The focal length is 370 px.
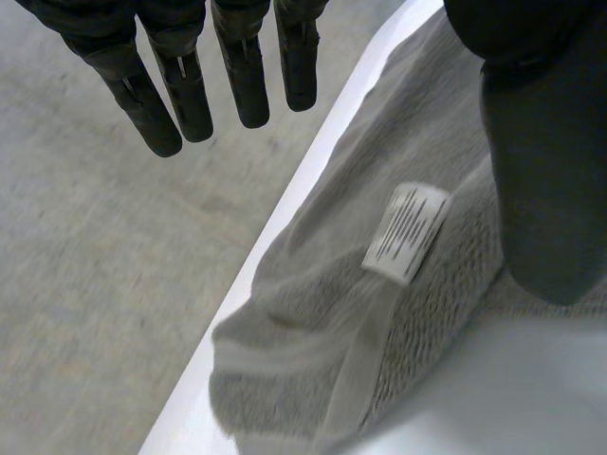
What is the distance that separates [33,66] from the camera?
596 mm

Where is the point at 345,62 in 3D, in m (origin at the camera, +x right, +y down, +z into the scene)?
(0.099, -0.406, 0.892)

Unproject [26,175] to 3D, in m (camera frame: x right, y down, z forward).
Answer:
(-0.428, -0.084, 0.567)

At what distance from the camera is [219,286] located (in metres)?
0.67

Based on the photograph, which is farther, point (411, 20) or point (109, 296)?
point (411, 20)

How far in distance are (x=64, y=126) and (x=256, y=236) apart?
0.37 meters

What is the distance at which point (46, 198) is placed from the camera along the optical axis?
57.4 cm

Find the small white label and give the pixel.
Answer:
(407, 232)

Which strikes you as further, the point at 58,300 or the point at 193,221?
the point at 193,221

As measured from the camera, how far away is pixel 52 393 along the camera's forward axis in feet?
1.76

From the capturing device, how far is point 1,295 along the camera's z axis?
530mm

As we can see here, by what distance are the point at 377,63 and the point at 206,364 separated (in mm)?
646

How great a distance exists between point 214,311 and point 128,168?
0.949 ft

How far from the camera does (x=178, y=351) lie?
62.2 cm

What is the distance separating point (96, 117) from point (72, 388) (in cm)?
43.4

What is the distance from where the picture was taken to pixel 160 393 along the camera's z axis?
60.0cm

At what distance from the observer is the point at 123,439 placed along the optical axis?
0.57 metres
